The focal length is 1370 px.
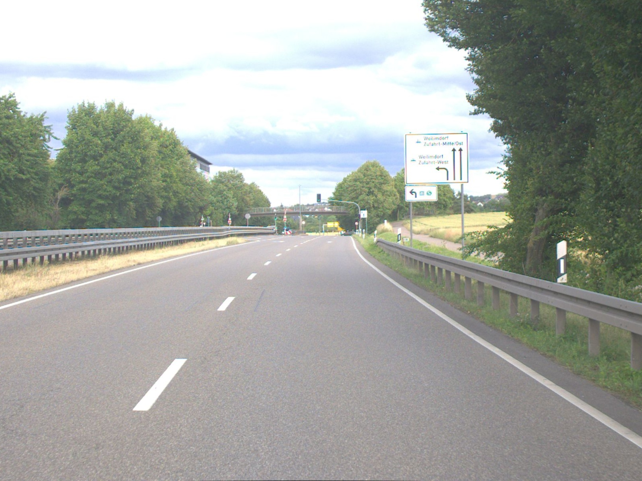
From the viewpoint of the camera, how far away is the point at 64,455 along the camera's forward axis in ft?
29.1

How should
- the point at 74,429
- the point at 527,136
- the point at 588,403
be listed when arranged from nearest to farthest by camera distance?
the point at 74,429 < the point at 588,403 < the point at 527,136

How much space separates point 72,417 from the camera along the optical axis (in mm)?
10505

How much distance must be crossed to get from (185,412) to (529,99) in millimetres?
23608

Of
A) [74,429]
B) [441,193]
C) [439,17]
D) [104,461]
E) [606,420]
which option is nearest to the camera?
[104,461]

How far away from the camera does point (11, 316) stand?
20.5 meters

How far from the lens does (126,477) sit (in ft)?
26.5

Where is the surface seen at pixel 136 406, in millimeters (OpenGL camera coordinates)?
(-1495, -1339, -11128)

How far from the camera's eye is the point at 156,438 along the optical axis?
954cm

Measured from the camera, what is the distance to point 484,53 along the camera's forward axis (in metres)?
32.1

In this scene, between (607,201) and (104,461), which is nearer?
(104,461)

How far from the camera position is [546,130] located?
34.5m

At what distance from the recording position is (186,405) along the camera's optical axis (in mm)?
11212

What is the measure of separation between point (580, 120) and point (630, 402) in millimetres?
20351

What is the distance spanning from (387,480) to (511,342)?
30.7 ft

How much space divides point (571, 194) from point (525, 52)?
182 inches

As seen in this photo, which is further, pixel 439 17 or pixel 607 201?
pixel 439 17

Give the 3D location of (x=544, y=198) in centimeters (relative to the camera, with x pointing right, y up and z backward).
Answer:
(551, 103, -3404)

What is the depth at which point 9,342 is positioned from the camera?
16.4 m

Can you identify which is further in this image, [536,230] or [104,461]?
[536,230]

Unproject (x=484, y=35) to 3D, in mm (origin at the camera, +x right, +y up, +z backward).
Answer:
(3875, 4841, -32730)

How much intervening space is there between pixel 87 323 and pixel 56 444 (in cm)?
1025

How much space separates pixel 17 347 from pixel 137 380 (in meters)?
3.51
